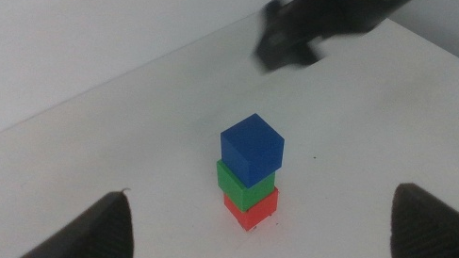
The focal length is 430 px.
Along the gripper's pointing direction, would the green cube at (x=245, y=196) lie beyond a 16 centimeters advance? yes
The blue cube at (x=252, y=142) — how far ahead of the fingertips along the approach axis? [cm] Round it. roughly 32 centimeters
